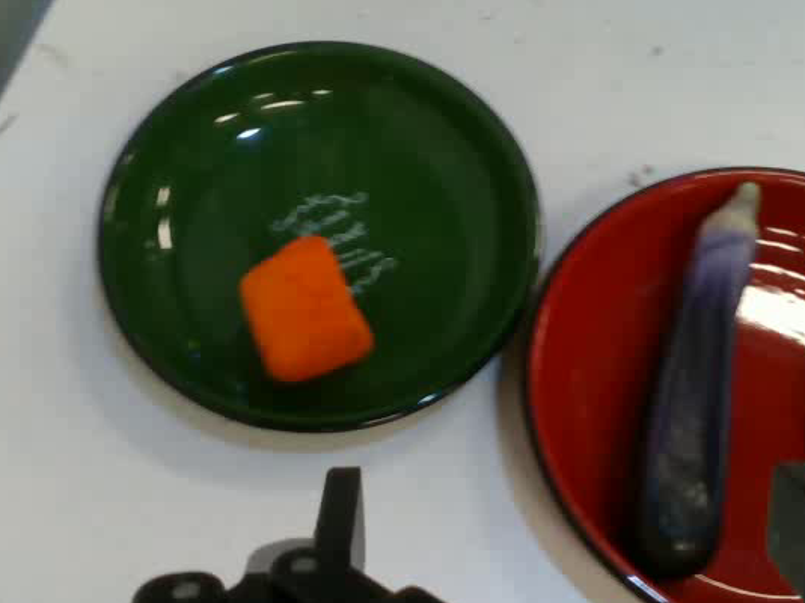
**After a vertical flip (top swapped with bottom), which half of the image would the part of the red plate located at (575, 350) be in, left or right?**
right

**With zero at the image's left edge, would a horizontal ruler reading at the eggplant exceed one at the orange block located at (305, 311)?**
yes

**For the slowest grab of the red plate located at (575, 350), should the gripper parked at the right or left edge of the picture be used?**
left

**Working rightmost-first in the camera view, which should be grasped before the other, the eggplant or the orange block located at (305, 311)?**
the eggplant

**Trimming the image upward from its lower edge, which of the eggplant or the orange block located at (305, 311) is the last to be trimmed off?**
the orange block

